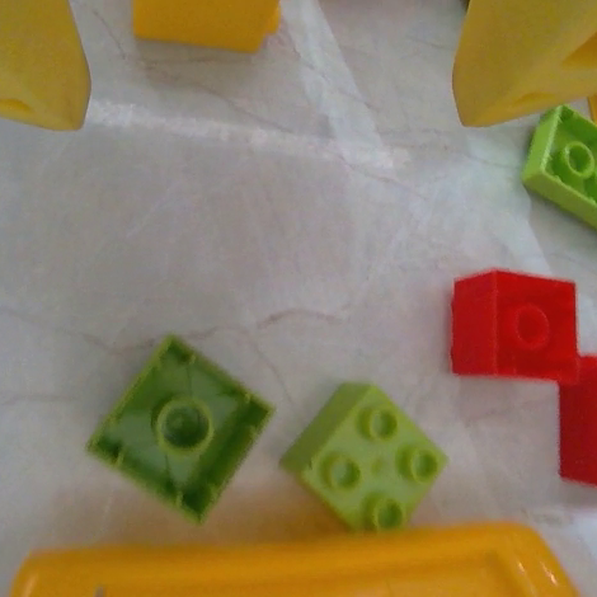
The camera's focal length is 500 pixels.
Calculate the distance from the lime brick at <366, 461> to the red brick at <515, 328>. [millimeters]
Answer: 60
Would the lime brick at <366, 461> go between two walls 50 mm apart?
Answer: Yes
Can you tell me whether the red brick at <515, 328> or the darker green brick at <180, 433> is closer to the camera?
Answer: darker green brick
